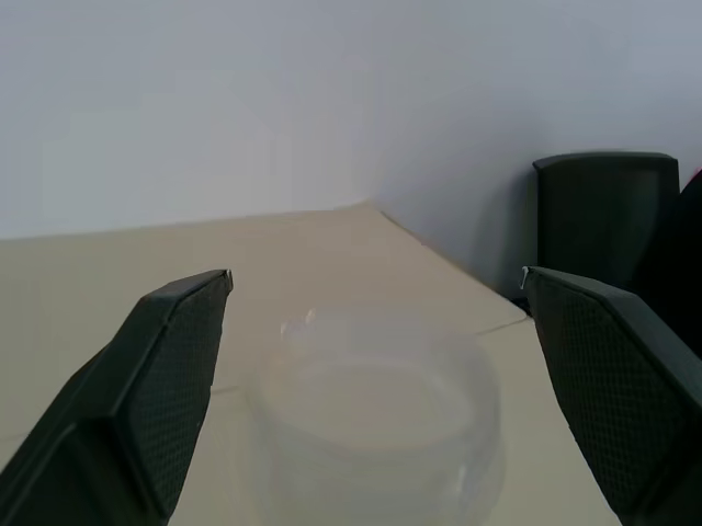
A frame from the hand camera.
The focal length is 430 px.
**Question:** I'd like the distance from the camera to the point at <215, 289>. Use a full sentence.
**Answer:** The point at <215, 289> lies at roughly 9.4 cm from the camera.

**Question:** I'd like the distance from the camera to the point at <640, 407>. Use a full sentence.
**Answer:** The point at <640, 407> lies at roughly 6.3 cm from the camera.

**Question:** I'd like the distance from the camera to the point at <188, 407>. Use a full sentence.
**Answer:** The point at <188, 407> lies at roughly 7.4 cm from the camera.

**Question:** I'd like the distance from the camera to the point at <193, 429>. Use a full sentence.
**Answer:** The point at <193, 429> lies at roughly 7.8 cm from the camera.

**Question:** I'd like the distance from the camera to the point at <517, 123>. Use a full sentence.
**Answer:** The point at <517, 123> lies at roughly 82.3 cm from the camera.

